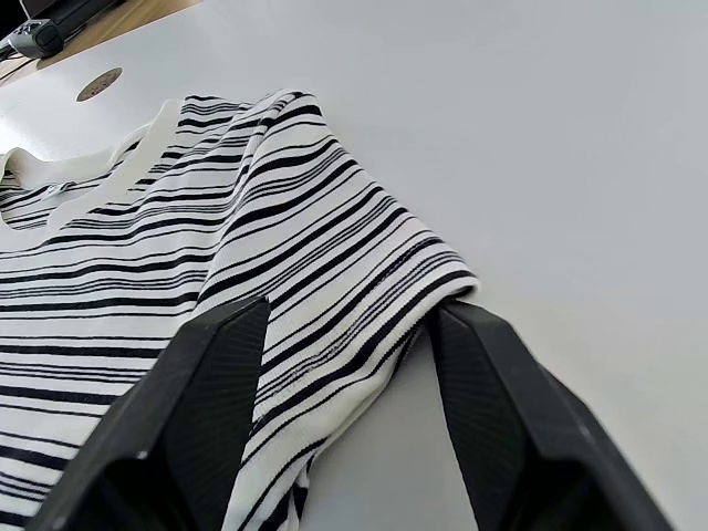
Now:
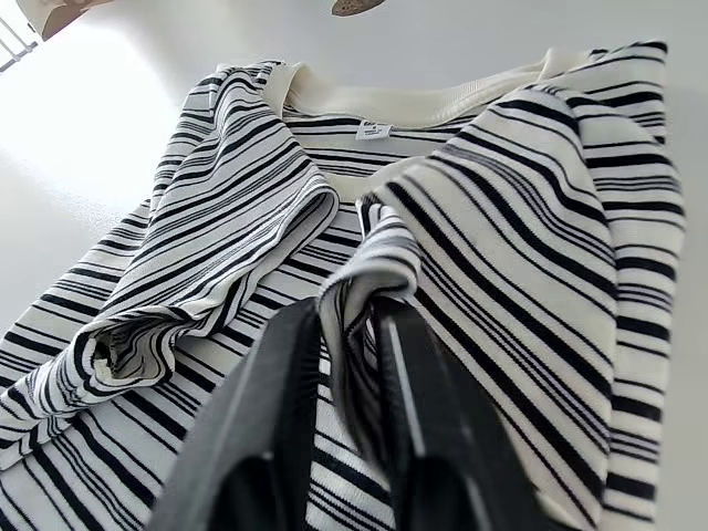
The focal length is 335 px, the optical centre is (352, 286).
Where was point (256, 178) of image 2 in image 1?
out of view
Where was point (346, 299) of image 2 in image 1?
moved
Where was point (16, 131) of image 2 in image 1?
out of view
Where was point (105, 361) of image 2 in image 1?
out of view
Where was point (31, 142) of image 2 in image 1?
out of view
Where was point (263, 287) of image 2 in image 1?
out of view
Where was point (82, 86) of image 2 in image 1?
out of view
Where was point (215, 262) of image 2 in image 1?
out of view
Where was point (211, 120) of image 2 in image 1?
out of view
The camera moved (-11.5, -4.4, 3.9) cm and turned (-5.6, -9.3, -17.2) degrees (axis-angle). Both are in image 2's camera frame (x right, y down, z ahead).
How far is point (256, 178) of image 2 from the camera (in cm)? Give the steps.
Same point in image 1: out of view, so can't triangulate
Depth by eye: about 17.3 cm
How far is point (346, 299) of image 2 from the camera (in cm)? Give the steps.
Same point in image 1: it moved, so can't triangulate
Depth by eye: about 8.9 cm
